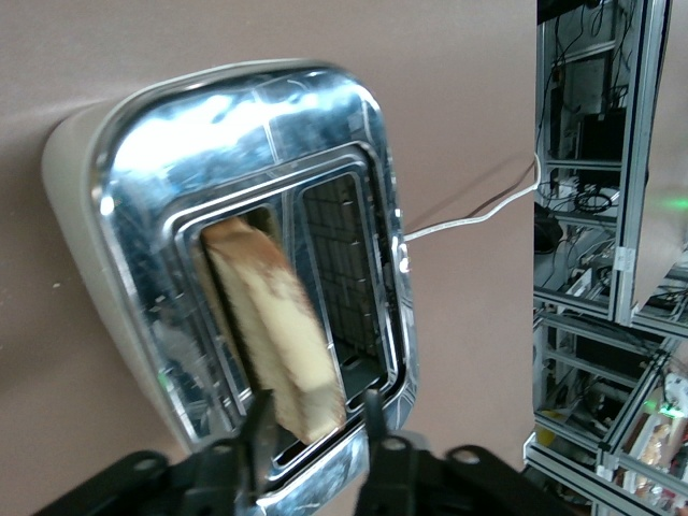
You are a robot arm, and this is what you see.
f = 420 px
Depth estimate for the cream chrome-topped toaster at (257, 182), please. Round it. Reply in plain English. Estimated at 7in.
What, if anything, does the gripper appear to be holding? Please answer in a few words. Nothing appears to be held.
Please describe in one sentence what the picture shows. A two-slot toaster with a shiny top and bread in one slot stands on a plain brownish surface, with black gripper fingers in front of it and a frame holding cables and equipment in the background.
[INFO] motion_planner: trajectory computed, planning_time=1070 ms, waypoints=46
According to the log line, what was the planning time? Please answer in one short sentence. The planning time was 1070 ms.
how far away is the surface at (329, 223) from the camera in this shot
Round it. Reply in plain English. 9in or so.
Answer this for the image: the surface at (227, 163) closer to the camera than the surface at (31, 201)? Yes
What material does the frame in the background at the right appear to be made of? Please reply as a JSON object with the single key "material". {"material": "metal"}
